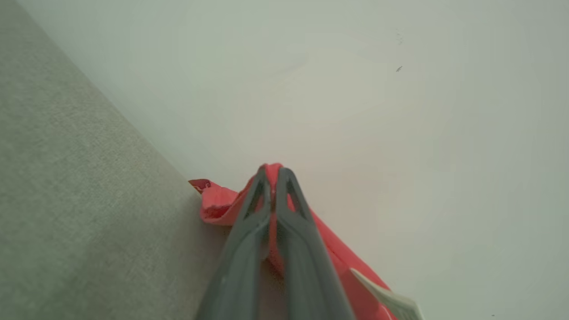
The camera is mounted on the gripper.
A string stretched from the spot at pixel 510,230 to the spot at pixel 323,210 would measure 0.338 meters.
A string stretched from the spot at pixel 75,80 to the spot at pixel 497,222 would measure 0.593 meters.
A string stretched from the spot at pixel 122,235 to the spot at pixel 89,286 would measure 0.026 meters.
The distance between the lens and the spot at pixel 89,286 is 0.083 meters.
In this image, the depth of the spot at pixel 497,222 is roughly 0.465 meters.
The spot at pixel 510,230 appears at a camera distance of 0.475 meters.
